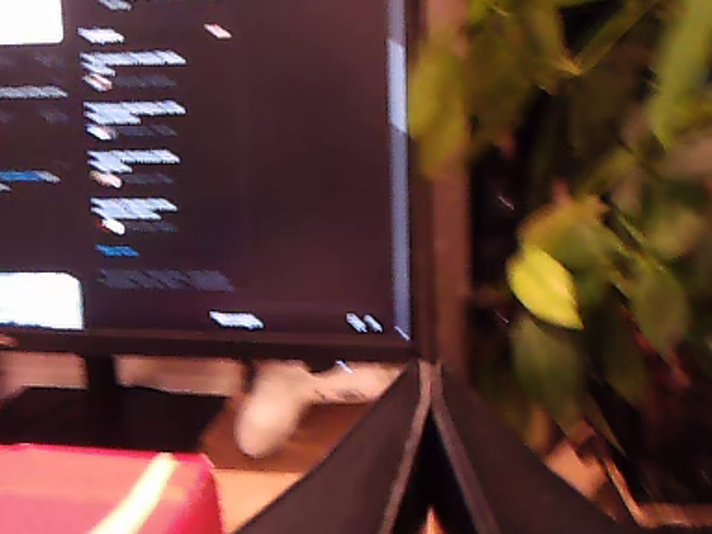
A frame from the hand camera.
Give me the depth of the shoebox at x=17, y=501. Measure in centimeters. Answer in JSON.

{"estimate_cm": 39.8}

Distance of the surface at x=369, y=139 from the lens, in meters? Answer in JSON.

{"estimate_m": 0.474}

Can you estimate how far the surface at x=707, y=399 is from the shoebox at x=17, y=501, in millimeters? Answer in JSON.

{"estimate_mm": 387}

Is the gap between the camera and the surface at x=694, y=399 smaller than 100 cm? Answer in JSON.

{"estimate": true}

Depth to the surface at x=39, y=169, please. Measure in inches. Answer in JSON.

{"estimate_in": 21.0}

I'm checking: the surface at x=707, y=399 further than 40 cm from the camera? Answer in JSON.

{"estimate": true}

